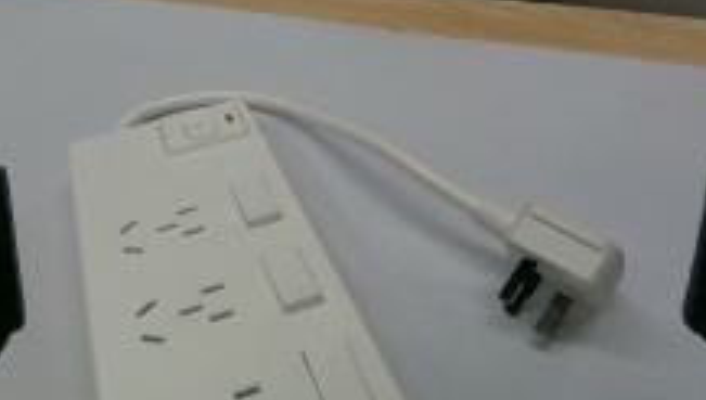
Looking at this photo, what's the depth of the plug located at (557, 261)?
Somewhere near 9.4 inches.
What's the depth of point (544, 157) in this frame?
Depth: 12.8 inches.
Is point (395, 349) nearer the camera than point (24, 151), or is it the reverse?
Point (395, 349) is nearer the lens.
If I'm looking through this camera, how far away is point (187, 317)?
9.2 inches from the camera.
What's the as-the-crow-flies distance from point (190, 95) to the plug located at (557, 261)?
They're about 8.4 inches apart.
How far does the camera sit from point (190, 95)?
It's 14.5 inches away.
the depth at point (564, 226)?
Approximately 9.6 inches.
3.8 inches — is point (349, 323) closer than that to the camera? Yes or no?
no
